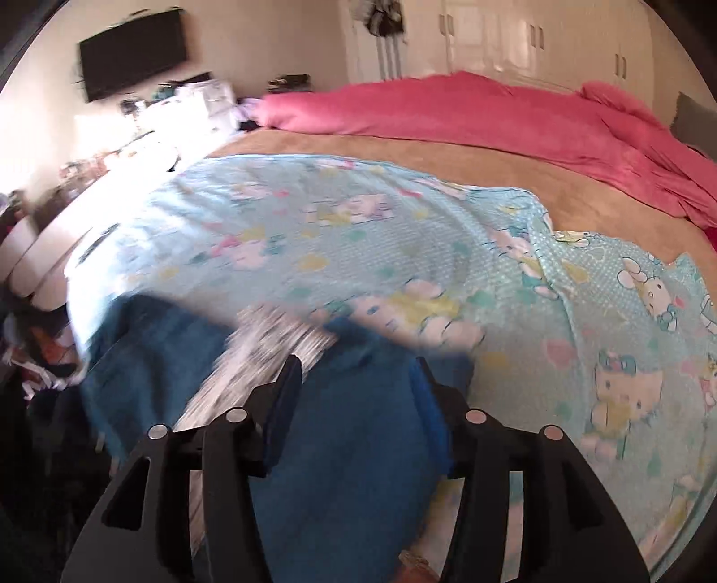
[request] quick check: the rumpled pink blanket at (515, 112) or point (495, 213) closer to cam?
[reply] Point (495, 213).
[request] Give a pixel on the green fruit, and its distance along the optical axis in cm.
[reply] I don't see a green fruit.
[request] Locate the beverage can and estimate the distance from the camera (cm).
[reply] I don't see the beverage can anywhere in the frame.
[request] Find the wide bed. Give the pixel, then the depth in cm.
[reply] (403, 148), 53.5 centimeters
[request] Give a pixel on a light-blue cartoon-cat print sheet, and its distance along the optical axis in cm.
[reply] (358, 233), 31.9 centimeters
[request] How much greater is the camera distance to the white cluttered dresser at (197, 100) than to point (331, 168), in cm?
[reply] Approximately 64.0 centimeters.
